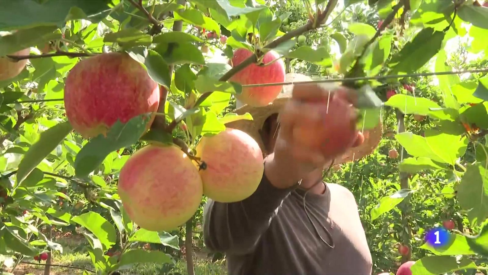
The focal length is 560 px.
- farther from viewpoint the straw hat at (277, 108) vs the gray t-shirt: gray t-shirt
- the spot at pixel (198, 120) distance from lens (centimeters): 87
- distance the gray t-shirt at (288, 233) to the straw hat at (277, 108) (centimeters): 40
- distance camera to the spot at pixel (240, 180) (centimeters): 91
